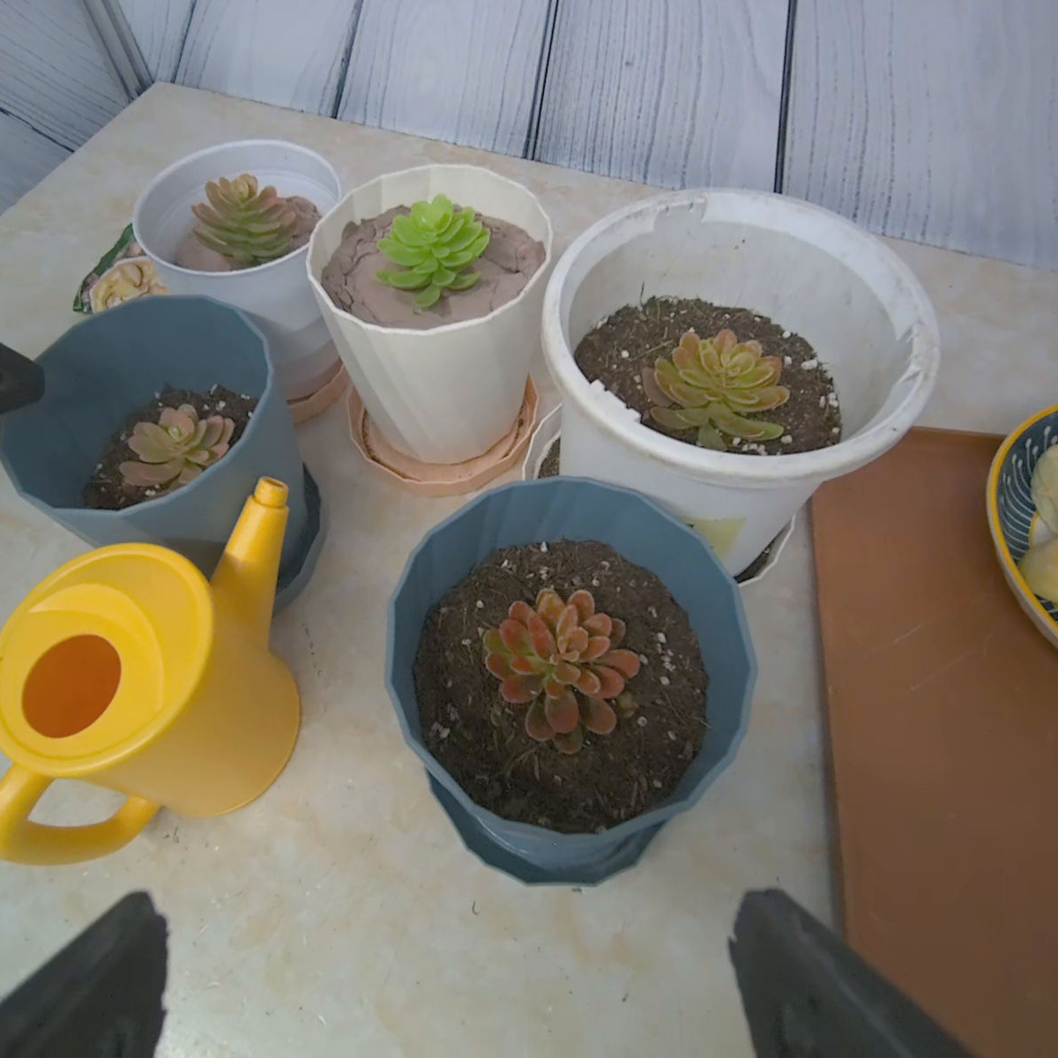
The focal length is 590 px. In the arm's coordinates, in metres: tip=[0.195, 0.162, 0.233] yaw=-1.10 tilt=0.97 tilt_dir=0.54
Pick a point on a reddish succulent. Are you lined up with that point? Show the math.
Reddish succulent: pixel (561, 672)
Going straight down, the gripper lands at: (502, 911)
Error right in the image: about 0.028 m
Error up in the image: about 0.080 m
Image right, in the arm's axes = (cos(yaw), sin(yaw)) = (cos(-1.10), sin(-1.10)) = (0.454, -0.891)
Image up, in the arm's axes = (-sin(yaw), cos(yaw)) = (0.891, 0.454)
Move = error right * image right + error up * image up = 0.028 * (0.454, -0.891) + 0.080 * (0.891, 0.454) = (0.084, 0.011) m
Goal = tip + move = (0.195, 0.162) + (0.084, 0.011) = (0.279, 0.173) m
Length of the move = sqrt(0.084^2 + 0.011^2) = 0.085 m
Lined up (within 0.02 m)? 0.085 >= 0.02, so no
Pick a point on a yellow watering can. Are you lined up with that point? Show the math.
Yellow watering can: pixel (144, 676)
Going straight down, the gripper lands at: (502, 911)
Error right in the image: about -0.135 m
Error up in the image: about 0.073 m
Image right, in the arm's axes = (cos(yaw), sin(yaw)) = (cos(-1.10), sin(-1.10)) = (0.454, -0.891)
Image up, in the arm's axes = (-sin(yaw), cos(yaw)) = (0.891, 0.454)
Move = error right * image right + error up * image up = -0.135 * (0.454, -0.891) + 0.073 * (0.891, 0.454) = (0.004, 0.153) m
Goal = tip + move = (0.195, 0.162) + (0.004, 0.153) = (0.199, 0.315) m
Length of the move = sqrt(0.004^2 + 0.153^2) = 0.153 m
Lined up (within 0.02 m)? 0.153 >= 0.02, so no
